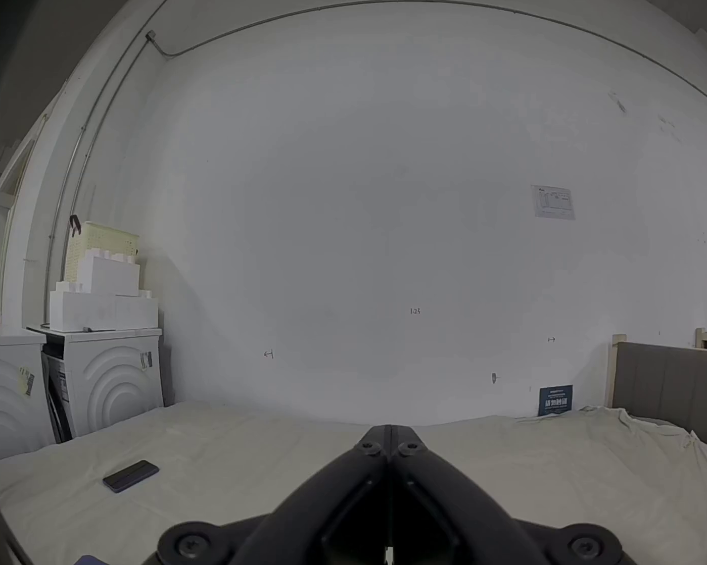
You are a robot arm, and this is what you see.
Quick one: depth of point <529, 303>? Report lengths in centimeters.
Approximately 107.2 centimetres.

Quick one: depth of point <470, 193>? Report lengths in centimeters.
Approximately 117.4 centimetres.

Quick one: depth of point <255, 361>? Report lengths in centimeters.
Approximately 125.5 centimetres.

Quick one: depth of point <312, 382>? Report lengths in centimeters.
Approximately 119.4 centimetres.

